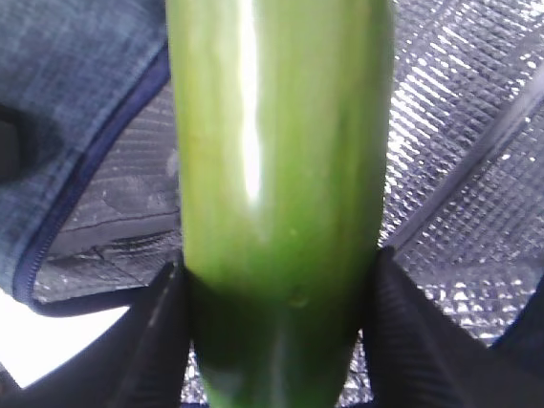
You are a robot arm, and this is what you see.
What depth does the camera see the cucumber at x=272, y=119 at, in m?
0.087
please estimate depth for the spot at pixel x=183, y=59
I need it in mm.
93
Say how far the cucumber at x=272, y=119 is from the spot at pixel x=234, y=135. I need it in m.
0.008
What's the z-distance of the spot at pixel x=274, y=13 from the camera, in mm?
80
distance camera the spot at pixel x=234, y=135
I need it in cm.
9.0
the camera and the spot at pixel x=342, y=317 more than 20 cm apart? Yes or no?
No.
